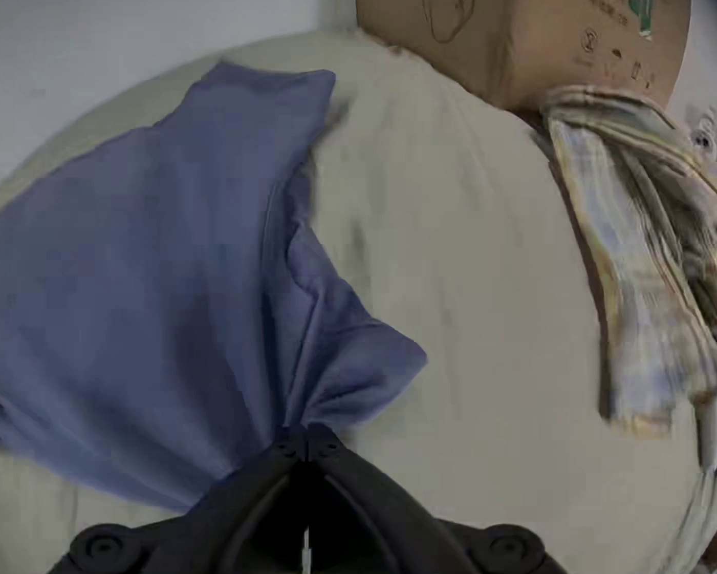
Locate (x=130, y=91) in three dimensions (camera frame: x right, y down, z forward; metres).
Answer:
(-0.545, -0.526, 0.473)

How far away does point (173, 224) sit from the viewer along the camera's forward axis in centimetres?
18.3

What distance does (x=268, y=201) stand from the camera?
0.19 m

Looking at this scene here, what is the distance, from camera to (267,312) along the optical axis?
16.3cm

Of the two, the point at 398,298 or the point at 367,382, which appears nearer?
the point at 367,382

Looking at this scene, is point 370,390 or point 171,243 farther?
point 171,243

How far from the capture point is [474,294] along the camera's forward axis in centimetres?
16.4

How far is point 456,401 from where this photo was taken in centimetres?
13.4

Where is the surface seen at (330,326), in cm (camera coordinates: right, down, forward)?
(-1.4, 2.1, 15.2)

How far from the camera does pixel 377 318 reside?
0.506 feet

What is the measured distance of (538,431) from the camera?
0.13 m

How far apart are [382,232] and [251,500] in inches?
6.37

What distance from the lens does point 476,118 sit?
0.28m

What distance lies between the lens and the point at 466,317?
0.513 ft

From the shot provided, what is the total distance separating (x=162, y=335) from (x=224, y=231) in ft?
0.27

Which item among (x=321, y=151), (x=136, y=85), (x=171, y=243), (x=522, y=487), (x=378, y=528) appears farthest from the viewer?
(x=136, y=85)

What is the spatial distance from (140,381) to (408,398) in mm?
159

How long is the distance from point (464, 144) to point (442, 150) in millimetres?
30

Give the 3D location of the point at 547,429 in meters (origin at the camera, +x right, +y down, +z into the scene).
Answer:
(0.107, 0.073, 0.126)

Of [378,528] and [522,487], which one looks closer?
[378,528]

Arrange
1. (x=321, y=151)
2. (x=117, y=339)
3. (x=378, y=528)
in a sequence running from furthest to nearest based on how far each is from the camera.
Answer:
1. (x=321, y=151)
2. (x=117, y=339)
3. (x=378, y=528)

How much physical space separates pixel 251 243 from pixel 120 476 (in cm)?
18.0

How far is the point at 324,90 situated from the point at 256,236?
0.19 meters
